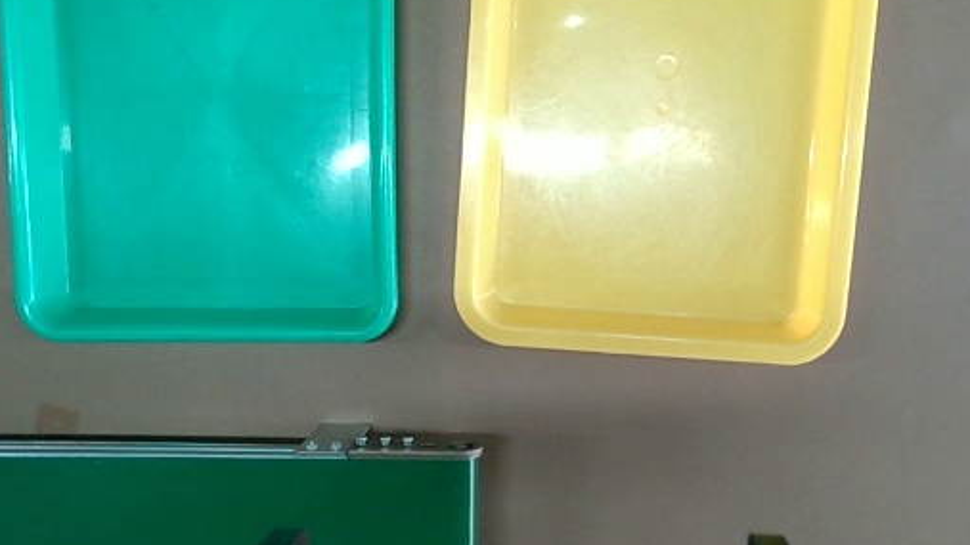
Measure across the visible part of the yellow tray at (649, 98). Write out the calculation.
True size ≈ 26.1 cm
Edges: (469, 83), (863, 116)
Apparent size = √((863 − 469)² + (116 − 83)²) = 395 px
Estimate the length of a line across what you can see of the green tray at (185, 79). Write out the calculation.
True size ≈ 25.1 cm
Edges: (4, 81), (393, 77)
Apparent size = √((393 − 4)² + (81 − 77)²) = 389 px
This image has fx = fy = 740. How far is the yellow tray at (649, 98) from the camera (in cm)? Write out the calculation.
Distance = focal length × true size ÷ apparent size = 740 × 26.1 ÷ 395 = 48.9 cm
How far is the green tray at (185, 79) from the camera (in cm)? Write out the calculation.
Distance = focal length × true size ÷ apparent size = 740 × 25.1 ÷ 389 = 47.7 cm
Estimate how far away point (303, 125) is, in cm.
50.7
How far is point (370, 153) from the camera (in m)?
0.51
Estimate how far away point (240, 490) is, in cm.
45.7
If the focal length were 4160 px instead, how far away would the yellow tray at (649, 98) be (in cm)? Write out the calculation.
Distance = focal length × true size ÷ apparent size = 4160 × 26.1 ÷ 395 = 274.9 cm
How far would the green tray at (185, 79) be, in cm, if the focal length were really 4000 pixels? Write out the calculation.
Distance = focal length × true size ÷ apparent size = 4000 × 25.1 ÷ 389 = 258.1 cm
